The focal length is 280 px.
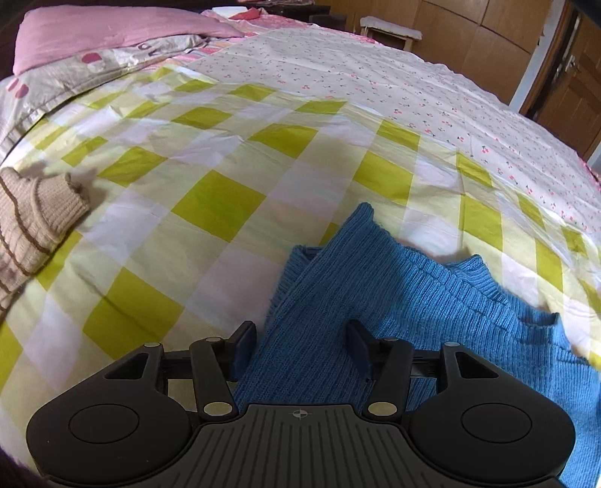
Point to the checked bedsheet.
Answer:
[225, 180]

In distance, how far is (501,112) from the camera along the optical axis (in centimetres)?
55.4

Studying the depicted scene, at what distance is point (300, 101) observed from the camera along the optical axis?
0.349 m

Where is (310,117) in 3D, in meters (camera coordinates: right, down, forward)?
(0.011, -0.170, 0.306)

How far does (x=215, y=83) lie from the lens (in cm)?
38.1

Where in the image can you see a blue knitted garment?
(375, 288)

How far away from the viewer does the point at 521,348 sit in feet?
0.507

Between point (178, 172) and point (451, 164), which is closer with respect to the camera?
point (178, 172)

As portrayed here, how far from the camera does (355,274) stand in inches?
6.25

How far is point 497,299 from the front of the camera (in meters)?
0.174

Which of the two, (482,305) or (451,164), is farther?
(451,164)

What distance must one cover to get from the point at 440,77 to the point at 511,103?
5.767 ft

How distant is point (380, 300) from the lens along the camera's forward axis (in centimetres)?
15.2

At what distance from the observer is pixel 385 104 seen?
1.259ft

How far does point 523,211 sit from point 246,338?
0.369 m

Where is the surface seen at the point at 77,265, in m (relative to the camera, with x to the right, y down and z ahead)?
(-0.167, 0.004, 0.161)

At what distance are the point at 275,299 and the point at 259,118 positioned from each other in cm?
23.4

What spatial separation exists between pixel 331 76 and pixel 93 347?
53.6 centimetres

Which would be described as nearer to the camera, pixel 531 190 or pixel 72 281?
pixel 72 281
